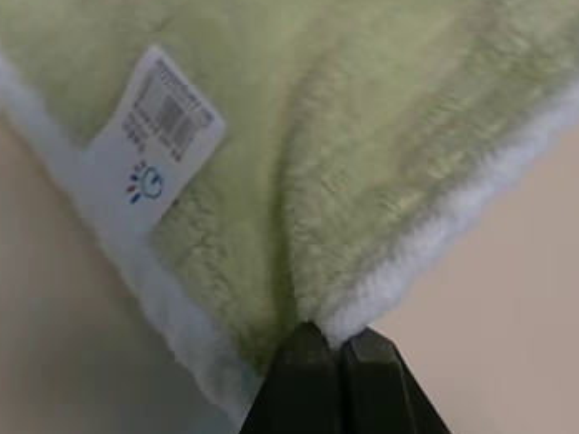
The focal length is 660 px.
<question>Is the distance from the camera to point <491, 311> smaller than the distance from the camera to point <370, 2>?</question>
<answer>no</answer>
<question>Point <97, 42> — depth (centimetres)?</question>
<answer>14.2 cm</answer>
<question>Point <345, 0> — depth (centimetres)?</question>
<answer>14.6 cm</answer>
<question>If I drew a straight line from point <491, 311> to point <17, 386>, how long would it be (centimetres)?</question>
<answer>12.1 cm</answer>
